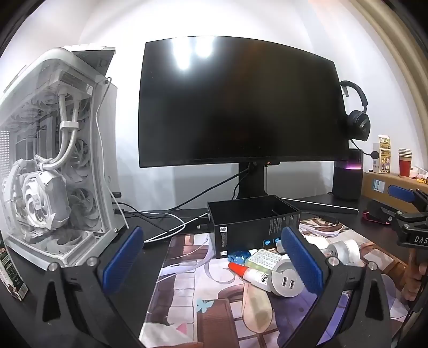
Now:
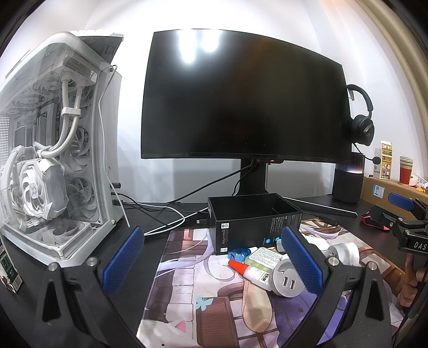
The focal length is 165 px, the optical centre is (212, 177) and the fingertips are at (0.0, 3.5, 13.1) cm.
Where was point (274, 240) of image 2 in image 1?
[274, 241]
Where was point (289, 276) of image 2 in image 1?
[288, 277]
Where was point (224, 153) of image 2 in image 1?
[223, 158]
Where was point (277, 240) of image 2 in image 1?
[277, 241]
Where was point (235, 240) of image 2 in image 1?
[234, 243]
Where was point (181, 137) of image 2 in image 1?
[179, 144]
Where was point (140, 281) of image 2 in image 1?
[142, 286]
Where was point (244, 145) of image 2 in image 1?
[241, 149]
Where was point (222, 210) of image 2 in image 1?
[220, 214]
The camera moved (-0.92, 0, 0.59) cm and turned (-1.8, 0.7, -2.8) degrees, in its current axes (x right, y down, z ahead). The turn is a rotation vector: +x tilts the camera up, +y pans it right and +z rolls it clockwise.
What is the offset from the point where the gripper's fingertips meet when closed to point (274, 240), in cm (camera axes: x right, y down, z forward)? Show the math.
Same point in image 1: (274, 241)
Lens distortion: too large to triangulate
Depth ≈ 28.8 cm
Right of the camera ≈ 12.0 cm
Down from the camera ≈ 12.1 cm
Offset = (right, down, depth) − fingertips = (12.0, 12.1, 28.8) − (0.0, 3.5, 13.1) = (12.0, 8.6, 15.7) cm
Between the fingers? no
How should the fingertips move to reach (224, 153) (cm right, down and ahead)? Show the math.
Same point in image 1: (223, 158)
Lens distortion: small
Without the rotation = (223, 158) rotated by (1.8, -0.7, 2.8) degrees = (222, 153)
Disparity in x = 222 − 224 = -2 px, too small to triangulate
Depth ≈ 36.1 cm
Right of the camera ≈ 2.6 cm
Down from the camera ≈ -5.4 cm
Offset = (right, down, depth) − fingertips = (2.6, -5.4, 36.1) − (0.0, 3.5, 13.1) = (2.6, -8.9, 23.0) cm
Between the fingers? no
